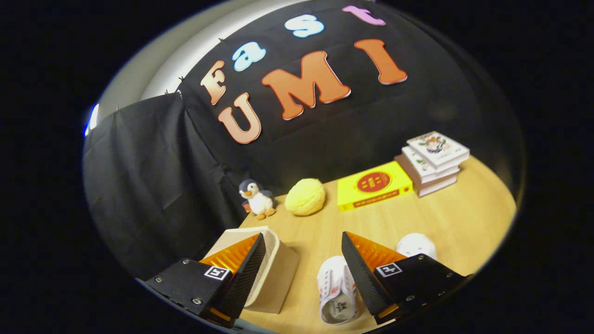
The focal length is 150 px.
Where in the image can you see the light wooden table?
(464, 218)

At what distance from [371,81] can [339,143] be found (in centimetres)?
37.5

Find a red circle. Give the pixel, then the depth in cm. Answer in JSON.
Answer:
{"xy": [373, 185], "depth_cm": 47.4}

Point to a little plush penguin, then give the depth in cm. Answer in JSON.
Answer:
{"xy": [256, 198], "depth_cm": 67.8}

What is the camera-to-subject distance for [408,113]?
19.92 inches

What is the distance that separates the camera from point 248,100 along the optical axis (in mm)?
715

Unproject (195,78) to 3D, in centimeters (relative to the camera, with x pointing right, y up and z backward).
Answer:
(-81.5, 82.5, -70.5)

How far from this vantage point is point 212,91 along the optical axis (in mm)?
737

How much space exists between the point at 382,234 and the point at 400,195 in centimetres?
16.8

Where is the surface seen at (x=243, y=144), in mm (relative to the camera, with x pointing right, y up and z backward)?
(-365, 208, -891)

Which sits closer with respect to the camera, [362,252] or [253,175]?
[362,252]

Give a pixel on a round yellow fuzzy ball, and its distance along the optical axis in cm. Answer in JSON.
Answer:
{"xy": [305, 196], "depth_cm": 52.4}

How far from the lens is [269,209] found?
68.8 centimetres

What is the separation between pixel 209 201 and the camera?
0.97 metres

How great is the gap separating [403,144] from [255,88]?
31.58 inches

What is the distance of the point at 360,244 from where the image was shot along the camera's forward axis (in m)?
0.11

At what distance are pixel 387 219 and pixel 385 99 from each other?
0.55m

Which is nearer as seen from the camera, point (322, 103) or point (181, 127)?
point (322, 103)

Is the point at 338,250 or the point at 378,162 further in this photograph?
the point at 378,162

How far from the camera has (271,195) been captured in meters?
0.70

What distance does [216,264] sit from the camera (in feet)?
0.25
